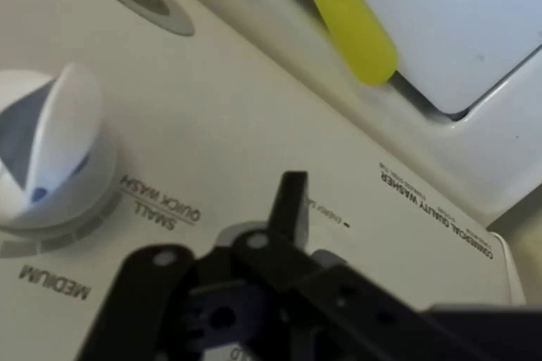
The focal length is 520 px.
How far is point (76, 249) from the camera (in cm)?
12.8
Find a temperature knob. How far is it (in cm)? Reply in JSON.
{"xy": [22, 147], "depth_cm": 10.8}
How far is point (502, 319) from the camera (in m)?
0.093
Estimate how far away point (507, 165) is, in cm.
31.3
